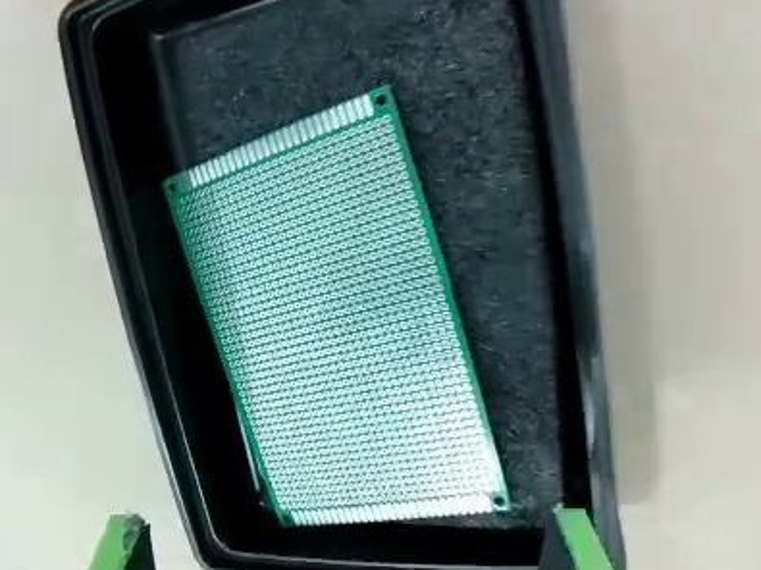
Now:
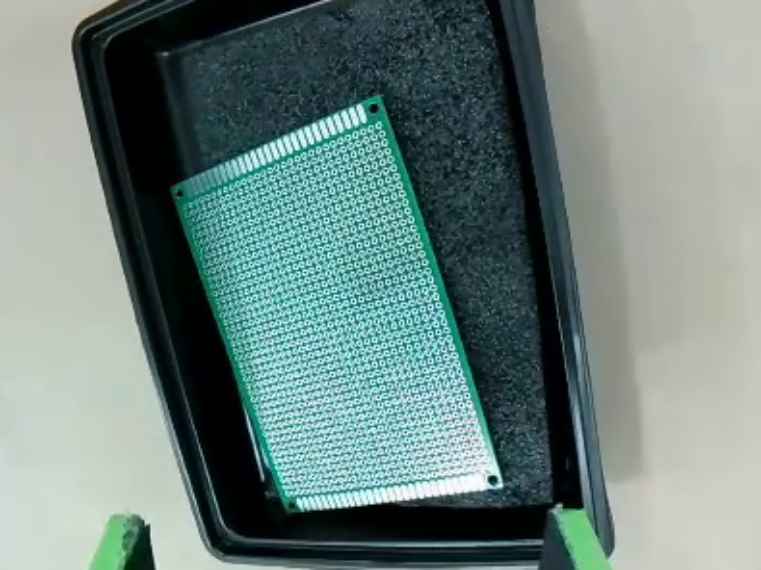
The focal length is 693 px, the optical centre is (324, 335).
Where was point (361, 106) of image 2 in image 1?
[367, 98]
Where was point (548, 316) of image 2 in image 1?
[564, 329]
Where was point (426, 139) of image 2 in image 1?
[438, 135]
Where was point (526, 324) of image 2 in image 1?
[541, 338]
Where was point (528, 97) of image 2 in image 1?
[551, 91]
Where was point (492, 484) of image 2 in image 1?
[498, 505]
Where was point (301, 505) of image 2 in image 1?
[296, 519]
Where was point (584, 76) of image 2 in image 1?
[610, 69]
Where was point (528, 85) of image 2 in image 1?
[551, 78]
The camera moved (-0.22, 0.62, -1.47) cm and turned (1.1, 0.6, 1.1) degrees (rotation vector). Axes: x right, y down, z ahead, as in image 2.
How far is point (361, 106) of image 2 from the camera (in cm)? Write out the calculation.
In image 1: (367, 98)
Lens distortion: too large to triangulate
Estimated depth ≈ 19.1 cm
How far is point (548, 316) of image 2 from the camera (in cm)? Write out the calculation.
In image 1: (564, 329)
Lens distortion: too large to triangulate
Estimated depth ≈ 18.5 cm
